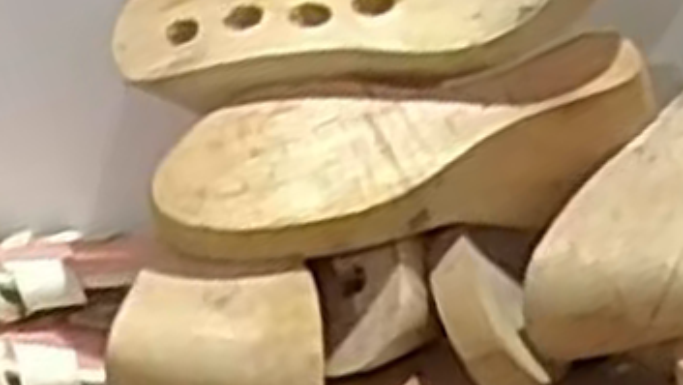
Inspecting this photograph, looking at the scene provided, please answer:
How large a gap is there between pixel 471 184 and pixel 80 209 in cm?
25.7

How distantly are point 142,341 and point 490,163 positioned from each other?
0.159 meters

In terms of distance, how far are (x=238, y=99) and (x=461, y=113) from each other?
9.6 centimetres

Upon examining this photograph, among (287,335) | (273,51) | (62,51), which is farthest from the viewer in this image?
(62,51)

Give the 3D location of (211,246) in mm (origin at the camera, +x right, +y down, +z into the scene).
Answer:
(-53, 22, 626)

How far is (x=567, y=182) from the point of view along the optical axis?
651 millimetres

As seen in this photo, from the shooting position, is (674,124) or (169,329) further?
(674,124)

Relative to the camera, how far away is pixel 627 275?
0.614 meters

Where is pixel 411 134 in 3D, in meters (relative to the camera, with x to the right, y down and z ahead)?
(0.029, -0.024, 0.631)

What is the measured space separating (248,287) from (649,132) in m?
0.189

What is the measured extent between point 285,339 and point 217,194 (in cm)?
7.6

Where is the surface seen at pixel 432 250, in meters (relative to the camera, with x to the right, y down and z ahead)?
(0.039, 0.025, 0.652)

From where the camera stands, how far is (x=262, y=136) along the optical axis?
0.635 meters

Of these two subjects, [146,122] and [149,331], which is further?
[146,122]

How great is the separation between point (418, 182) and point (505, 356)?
7.7cm

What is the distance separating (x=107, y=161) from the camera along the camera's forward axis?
79.0cm

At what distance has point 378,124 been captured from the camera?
634mm

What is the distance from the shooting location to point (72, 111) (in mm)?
784

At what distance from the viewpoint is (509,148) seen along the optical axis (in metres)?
0.634

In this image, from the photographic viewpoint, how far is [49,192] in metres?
0.799

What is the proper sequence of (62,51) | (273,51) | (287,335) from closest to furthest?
(287,335), (273,51), (62,51)

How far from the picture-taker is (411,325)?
62.1 cm

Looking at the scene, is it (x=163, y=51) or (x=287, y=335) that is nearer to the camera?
(x=287, y=335)
